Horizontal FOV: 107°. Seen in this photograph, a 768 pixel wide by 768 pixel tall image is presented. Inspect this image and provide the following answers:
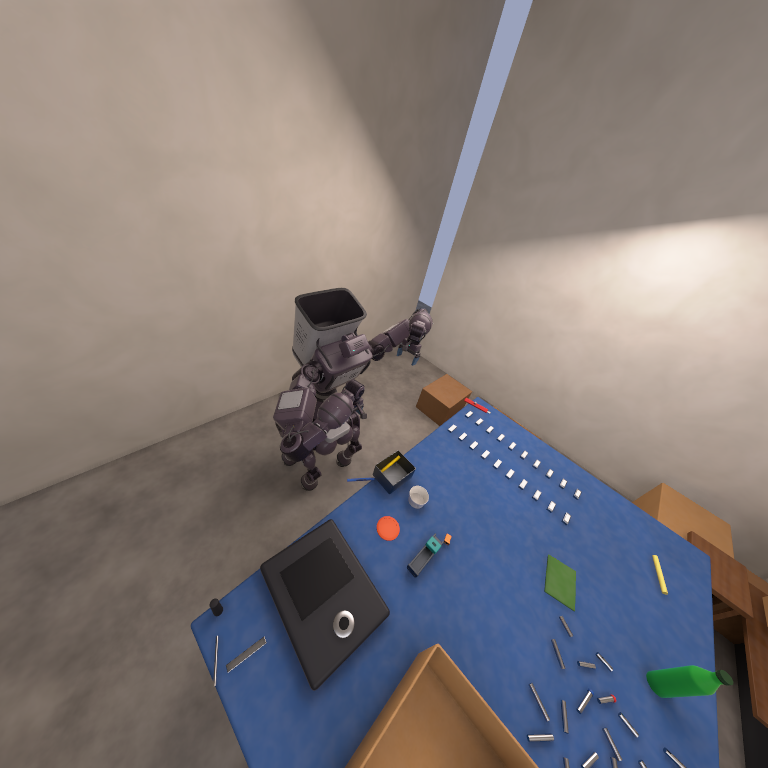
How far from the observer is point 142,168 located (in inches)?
52.44

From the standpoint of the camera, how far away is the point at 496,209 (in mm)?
2618

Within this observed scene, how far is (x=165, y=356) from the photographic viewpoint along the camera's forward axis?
1.882 m

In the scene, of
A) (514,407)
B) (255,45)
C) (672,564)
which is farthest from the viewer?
(514,407)

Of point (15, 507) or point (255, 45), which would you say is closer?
point (255, 45)

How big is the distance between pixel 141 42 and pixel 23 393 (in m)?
1.722

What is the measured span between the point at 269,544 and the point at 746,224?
354.3 cm

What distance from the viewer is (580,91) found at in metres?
1.994

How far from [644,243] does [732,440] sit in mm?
1580

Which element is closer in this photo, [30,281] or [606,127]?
[30,281]

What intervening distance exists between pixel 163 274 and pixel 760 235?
3.513m

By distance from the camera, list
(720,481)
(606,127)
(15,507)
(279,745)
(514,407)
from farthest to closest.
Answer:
(514,407)
(720,481)
(606,127)
(15,507)
(279,745)

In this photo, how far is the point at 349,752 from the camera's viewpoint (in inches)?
32.12

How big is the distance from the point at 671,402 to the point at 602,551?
158.5 centimetres

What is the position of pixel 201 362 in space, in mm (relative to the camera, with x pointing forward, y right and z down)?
(2082, -1336, -157)

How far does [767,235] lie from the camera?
167.9 centimetres

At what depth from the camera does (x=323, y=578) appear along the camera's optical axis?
3.514ft

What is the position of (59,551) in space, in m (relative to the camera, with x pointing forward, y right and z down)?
(1.601, -1.827, 0.943)

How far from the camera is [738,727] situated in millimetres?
1606

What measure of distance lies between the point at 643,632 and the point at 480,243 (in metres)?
2.936

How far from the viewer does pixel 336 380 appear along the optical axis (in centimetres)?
150.2

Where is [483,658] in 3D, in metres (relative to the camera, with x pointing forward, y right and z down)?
(1.031, 0.361, 0.995)

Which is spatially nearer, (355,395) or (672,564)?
(355,395)
